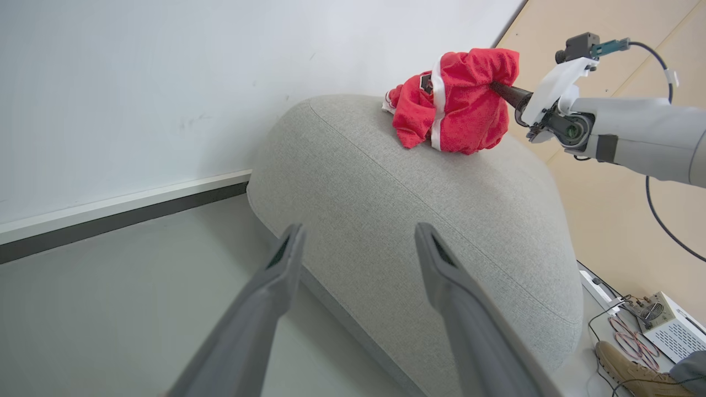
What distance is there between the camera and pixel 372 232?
370mm

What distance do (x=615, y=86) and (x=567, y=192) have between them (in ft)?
1.743

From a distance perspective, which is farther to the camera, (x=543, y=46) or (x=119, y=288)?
(x=543, y=46)

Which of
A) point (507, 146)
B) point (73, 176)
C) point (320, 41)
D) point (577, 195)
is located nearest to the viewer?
point (73, 176)

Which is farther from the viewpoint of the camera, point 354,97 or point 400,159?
point 354,97

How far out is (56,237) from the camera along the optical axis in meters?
0.387

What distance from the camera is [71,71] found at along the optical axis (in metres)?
0.286

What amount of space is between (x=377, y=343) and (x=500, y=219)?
10.24 inches

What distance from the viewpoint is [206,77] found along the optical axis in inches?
16.29

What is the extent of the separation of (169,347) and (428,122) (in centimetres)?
50.0

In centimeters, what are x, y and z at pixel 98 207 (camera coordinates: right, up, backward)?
(-40.1, 0.4, -40.8)

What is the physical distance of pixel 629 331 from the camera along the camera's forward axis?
3.475ft

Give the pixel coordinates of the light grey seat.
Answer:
[418,215]

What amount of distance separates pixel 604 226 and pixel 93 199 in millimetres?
1920

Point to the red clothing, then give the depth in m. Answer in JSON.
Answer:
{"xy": [457, 105], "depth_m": 0.407}

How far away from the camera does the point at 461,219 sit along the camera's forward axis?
354 millimetres

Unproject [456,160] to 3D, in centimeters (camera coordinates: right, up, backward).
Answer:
(16.8, 8.0, -43.7)

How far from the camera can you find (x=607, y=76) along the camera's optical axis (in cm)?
120.1

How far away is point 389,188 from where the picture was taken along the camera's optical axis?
0.365m

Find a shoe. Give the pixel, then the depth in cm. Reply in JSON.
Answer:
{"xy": [624, 358], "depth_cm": 80.0}
